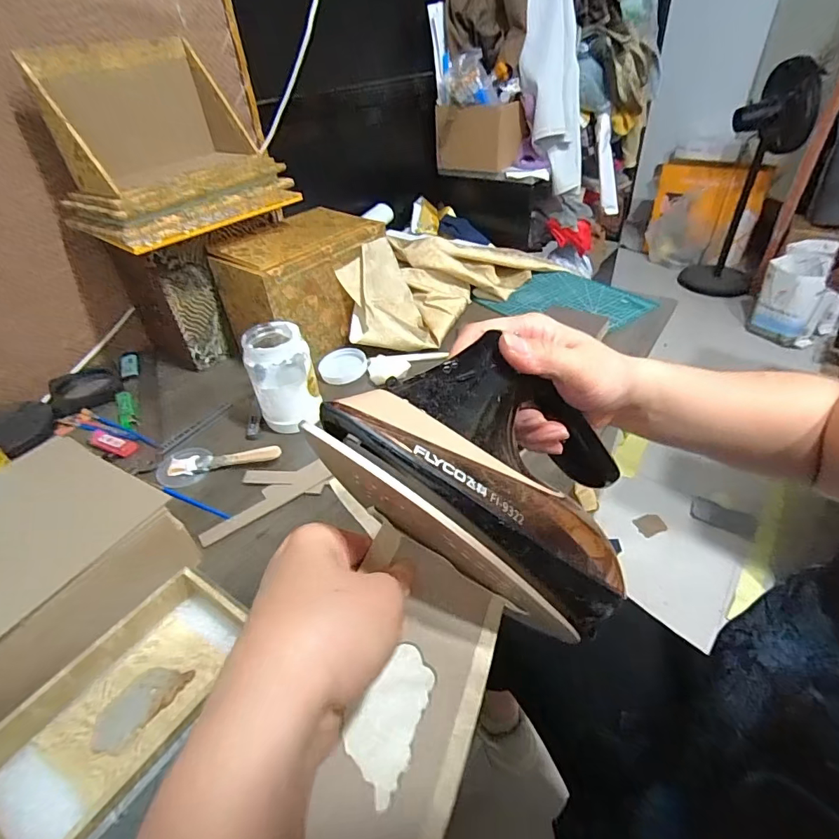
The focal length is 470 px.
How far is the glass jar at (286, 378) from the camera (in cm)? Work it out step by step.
Opposite edges: (259, 323), (295, 433)
Physical size: about 14.6 cm
Apparent size = sqrt((295 - 259)^2 + (433 - 323)^2) = 116 px
Distance = focal length * physical size / apparent size = 470 * 14.6 / 116 = 59.2 cm
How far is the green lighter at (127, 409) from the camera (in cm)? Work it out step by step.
Opposite edges: (124, 390), (128, 428)
Physical size: about 5.4 cm
Apparent size = sqrt((128 - 124)^2 + (428 - 390)^2) = 38 px
Distance = focal length * physical size / apparent size = 470 * 5.4 / 38 = 66.8 cm
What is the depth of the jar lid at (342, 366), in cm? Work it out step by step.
Opposite edges: (317, 366), (368, 366)
Physical size: about 7.6 cm
Apparent size = 368 - 317 = 51 px
Distance = focal length * physical size / apparent size = 470 * 7.6 / 51 = 70.0 cm
